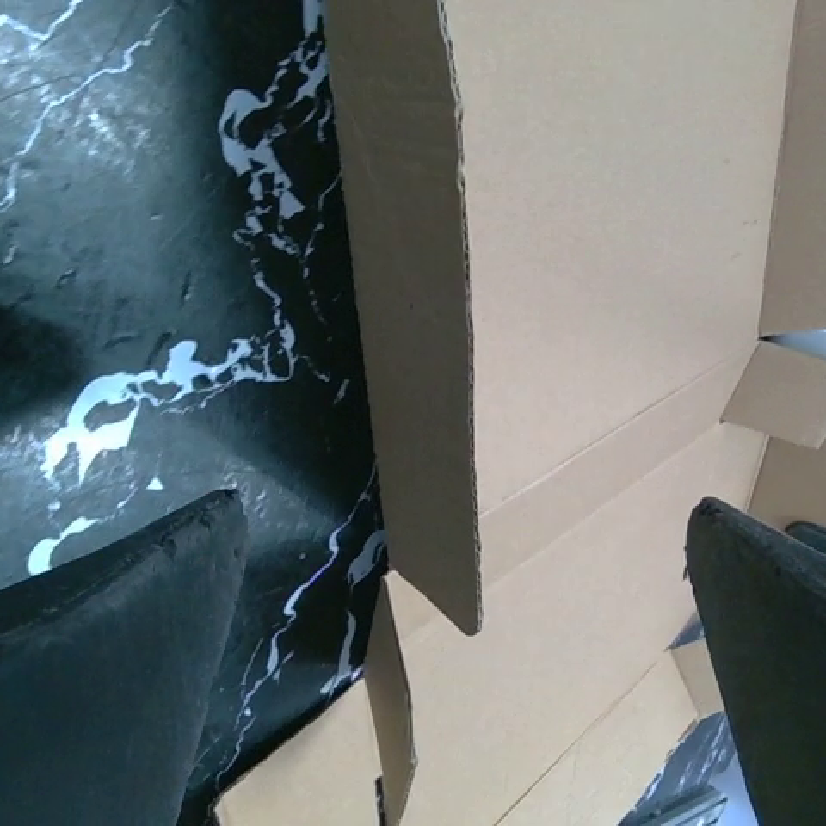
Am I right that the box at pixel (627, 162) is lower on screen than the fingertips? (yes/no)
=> no
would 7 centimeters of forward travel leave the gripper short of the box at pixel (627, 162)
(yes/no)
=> yes
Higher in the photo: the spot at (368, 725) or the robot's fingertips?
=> the robot's fingertips
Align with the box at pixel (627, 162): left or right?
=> right
